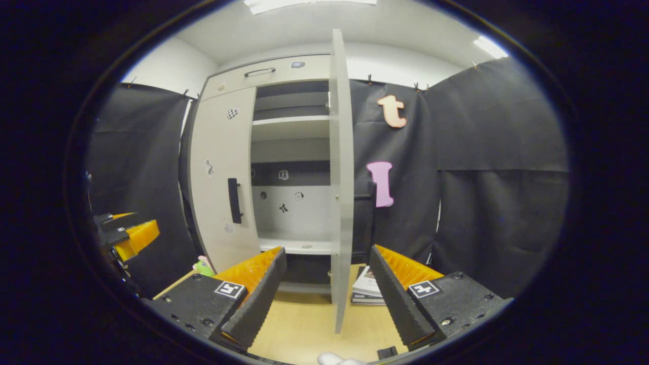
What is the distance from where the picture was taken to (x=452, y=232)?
2.693ft

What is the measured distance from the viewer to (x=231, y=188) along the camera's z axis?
406mm

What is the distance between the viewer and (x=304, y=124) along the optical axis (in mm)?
500

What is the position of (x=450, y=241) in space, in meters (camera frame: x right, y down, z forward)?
(0.875, 0.439, 0.828)

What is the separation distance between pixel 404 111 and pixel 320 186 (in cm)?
85.6

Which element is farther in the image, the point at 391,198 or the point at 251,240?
the point at 391,198

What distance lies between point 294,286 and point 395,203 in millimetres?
823

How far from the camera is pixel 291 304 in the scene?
0.591 m

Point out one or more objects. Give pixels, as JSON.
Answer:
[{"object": "wooden floor", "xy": [305, 328]}]

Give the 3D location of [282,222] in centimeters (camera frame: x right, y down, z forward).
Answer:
(-22.9, 21.5, 81.8)

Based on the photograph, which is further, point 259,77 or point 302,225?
point 302,225

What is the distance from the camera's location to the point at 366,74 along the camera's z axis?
948 mm

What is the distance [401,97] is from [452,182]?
772mm

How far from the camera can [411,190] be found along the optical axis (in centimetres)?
98.2

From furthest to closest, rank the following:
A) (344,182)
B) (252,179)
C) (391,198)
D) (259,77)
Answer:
(391,198) → (252,179) → (259,77) → (344,182)

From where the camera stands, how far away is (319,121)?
47.1 cm

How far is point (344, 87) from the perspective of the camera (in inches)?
6.83

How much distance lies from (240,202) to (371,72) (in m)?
1.335
